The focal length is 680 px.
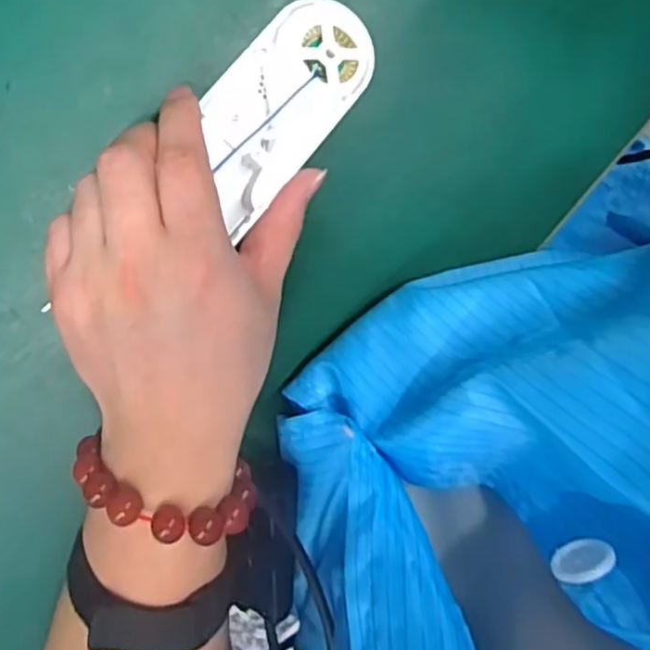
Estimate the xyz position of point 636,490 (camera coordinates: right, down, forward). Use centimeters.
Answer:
(8.7, 4.4, 23.2)

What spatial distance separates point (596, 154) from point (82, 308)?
0.265 m

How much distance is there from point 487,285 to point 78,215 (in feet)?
0.590

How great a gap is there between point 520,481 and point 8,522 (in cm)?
25.0

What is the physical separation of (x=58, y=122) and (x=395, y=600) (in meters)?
0.243

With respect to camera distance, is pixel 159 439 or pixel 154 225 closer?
pixel 154 225

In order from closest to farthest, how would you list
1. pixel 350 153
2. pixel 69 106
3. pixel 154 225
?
pixel 154 225 → pixel 69 106 → pixel 350 153

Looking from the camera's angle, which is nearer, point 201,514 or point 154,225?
point 154,225

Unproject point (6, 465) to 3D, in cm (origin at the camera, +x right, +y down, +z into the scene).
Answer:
(-16.6, 7.1, 34.2)

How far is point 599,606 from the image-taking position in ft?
0.777

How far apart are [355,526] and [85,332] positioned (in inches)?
4.95

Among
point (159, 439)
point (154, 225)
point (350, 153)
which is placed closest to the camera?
point (154, 225)

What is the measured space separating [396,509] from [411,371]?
6.1cm

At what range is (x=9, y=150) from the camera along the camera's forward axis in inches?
11.76

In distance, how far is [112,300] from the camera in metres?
0.248

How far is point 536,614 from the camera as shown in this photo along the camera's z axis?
10.42 inches

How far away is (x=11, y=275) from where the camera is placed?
31.9 centimetres

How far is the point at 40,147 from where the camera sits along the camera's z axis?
0.302m

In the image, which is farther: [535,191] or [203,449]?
[535,191]

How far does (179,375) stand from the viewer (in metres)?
0.262

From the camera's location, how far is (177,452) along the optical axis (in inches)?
10.72

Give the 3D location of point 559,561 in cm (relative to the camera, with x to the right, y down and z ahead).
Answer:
(7.2, 7.3, 25.8)

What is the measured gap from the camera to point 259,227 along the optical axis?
28.6 cm
